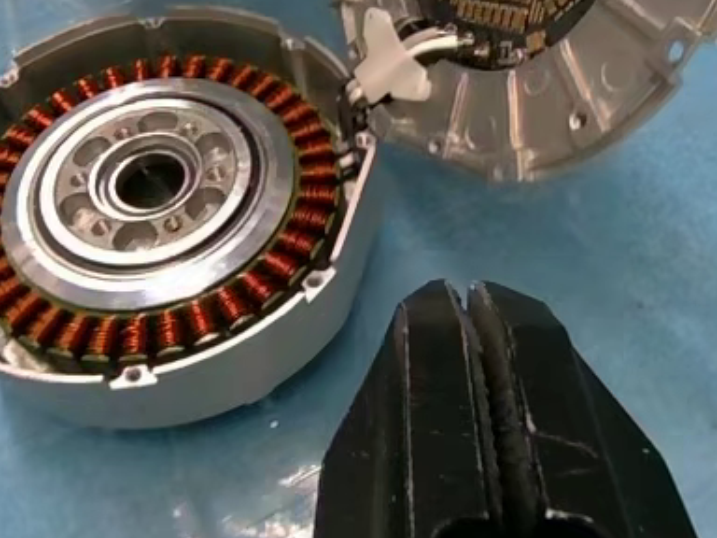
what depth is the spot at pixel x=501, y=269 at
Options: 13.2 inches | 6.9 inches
6.9 inches
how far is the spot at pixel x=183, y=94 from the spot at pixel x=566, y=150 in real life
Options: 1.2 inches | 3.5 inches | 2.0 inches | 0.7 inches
3.5 inches
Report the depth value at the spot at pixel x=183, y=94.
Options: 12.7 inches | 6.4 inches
6.4 inches
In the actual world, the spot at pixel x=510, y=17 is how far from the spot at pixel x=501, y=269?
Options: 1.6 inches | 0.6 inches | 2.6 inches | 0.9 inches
2.6 inches
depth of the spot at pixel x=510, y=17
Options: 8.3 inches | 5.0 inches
5.0 inches
